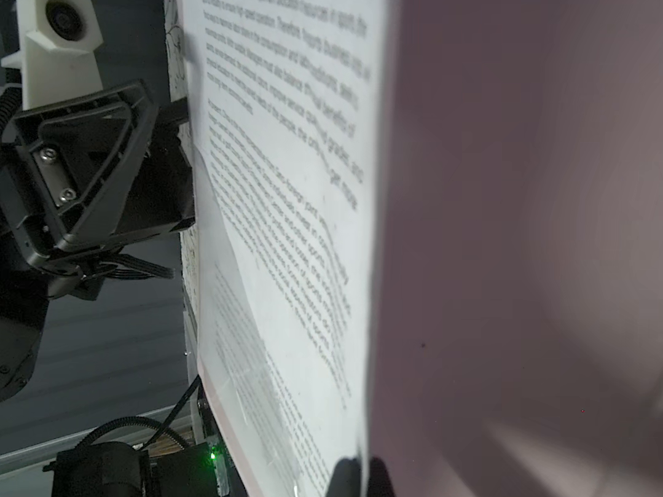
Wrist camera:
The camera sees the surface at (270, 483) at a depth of 19.6cm.
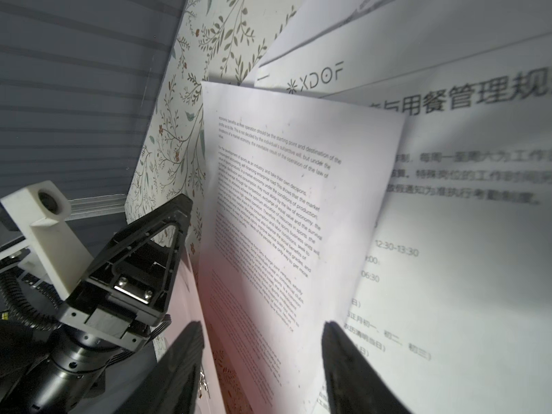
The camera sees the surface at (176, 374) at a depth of 6.8cm.
